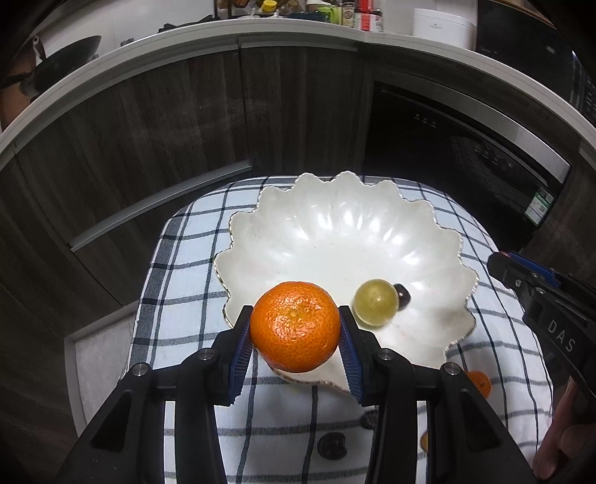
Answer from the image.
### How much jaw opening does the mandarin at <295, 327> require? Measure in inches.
1.6in

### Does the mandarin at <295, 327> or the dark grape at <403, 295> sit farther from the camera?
the dark grape

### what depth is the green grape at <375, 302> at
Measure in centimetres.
20.4cm

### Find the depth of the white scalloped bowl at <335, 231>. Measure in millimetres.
316mm

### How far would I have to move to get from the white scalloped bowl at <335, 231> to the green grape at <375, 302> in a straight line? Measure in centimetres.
13.8cm

